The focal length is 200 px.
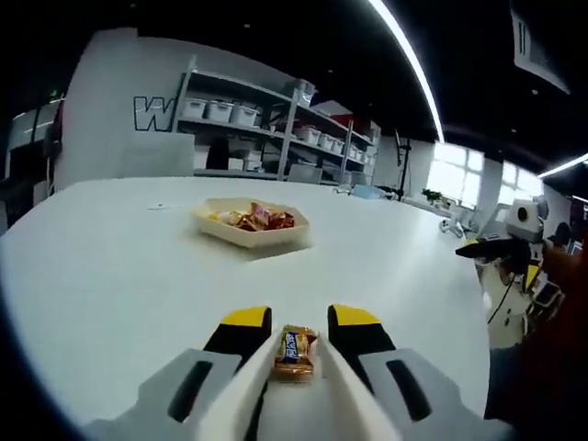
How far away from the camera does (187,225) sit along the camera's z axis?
305 millimetres

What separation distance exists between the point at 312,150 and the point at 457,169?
166.39 inches

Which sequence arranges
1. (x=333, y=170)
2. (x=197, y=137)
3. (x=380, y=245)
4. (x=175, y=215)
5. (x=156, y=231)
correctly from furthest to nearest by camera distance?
(x=333, y=170) > (x=197, y=137) > (x=380, y=245) > (x=175, y=215) > (x=156, y=231)

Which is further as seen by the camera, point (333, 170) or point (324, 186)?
point (333, 170)

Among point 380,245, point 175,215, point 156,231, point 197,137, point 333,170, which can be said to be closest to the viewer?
point 156,231

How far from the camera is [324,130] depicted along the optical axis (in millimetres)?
3536

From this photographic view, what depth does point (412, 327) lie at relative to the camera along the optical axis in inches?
6.03

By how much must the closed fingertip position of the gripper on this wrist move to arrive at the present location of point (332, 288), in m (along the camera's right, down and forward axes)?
(0.042, 0.027, 0.090)

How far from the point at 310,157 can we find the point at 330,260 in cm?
359.0

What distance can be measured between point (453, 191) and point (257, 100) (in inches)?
205.51

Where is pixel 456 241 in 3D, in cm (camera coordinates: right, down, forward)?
(60.6, 7.5, 56.0)

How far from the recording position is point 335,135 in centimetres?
371.0

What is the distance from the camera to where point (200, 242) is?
260mm

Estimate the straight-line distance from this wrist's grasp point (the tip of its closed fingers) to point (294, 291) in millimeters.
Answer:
77

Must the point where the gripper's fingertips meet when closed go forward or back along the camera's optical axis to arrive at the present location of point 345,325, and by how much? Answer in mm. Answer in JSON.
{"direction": "back", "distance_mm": 45}

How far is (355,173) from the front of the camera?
11.042 ft

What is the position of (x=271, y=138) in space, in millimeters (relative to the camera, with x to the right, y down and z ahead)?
(-379, -1182, 2568)

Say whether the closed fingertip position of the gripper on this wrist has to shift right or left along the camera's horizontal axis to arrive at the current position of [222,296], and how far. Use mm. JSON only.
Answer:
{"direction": "left", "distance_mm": 70}

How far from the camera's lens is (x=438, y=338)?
13.2 centimetres

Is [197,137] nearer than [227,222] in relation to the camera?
No

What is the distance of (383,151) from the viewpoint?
4.924m

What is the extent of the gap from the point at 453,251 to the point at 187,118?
7.160 ft

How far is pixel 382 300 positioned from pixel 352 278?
0.175ft

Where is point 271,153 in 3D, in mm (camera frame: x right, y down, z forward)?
(-429, -1089, 2980)

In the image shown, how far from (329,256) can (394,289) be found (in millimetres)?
113

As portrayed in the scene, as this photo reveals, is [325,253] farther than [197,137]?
No

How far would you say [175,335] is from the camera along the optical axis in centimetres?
10.6
